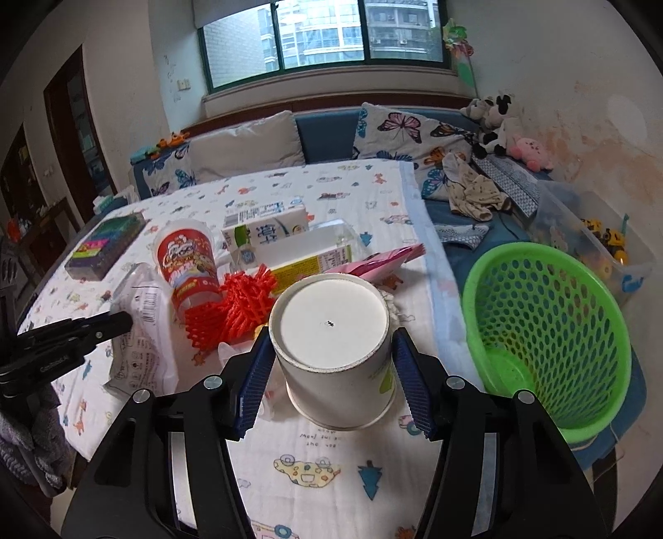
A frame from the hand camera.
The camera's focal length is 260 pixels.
Question: Compare the surface at (298, 275) with the surface at (327, 290): which one is closer to the camera? Format: JSON
Answer: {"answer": "surface at (327, 290)"}

Question: What's the distance from my viewpoint to the surface at (193, 336)? Answer in centimetres. Format: JSON
Answer: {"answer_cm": 22.8}

Question: How far back from the surface at (319, 284) is the surface at (369, 60) along the optical axis? Answer in centimetres. Format: JSON
Answer: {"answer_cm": 136.7}

Question: Estimate the camera's range to the surface at (494, 178). Answer in centimetres. Format: JSON
Answer: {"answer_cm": 94.6}

Question: Taking depth into account, what's the distance between the surface at (327, 290) and the surface at (494, 178)? Answer in centimetres. Format: JSON
Answer: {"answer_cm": 118.1}

Question: Could you tell me how far apart the surface at (369, 60) and the surface at (193, 336) really are? Answer in centimetres. Format: JSON
Answer: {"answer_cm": 214.4}

